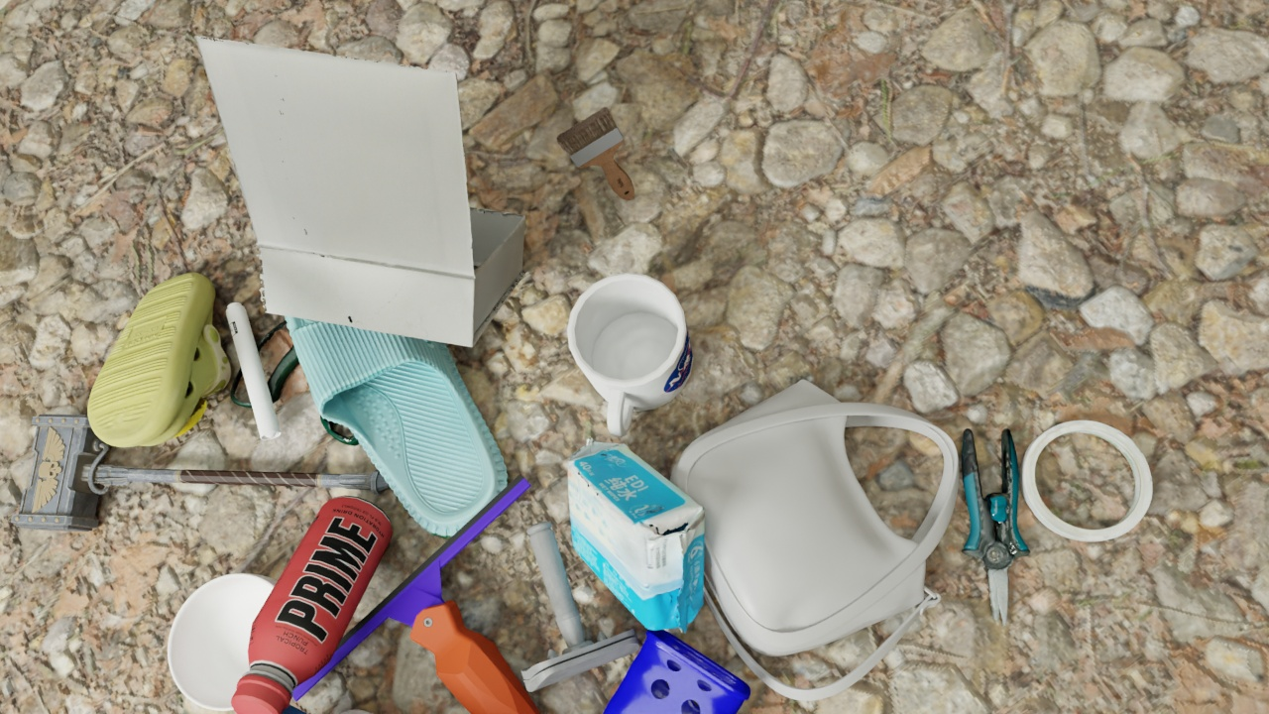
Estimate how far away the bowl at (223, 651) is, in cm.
73.4
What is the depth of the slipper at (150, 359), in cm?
79.5
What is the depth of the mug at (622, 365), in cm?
73.2
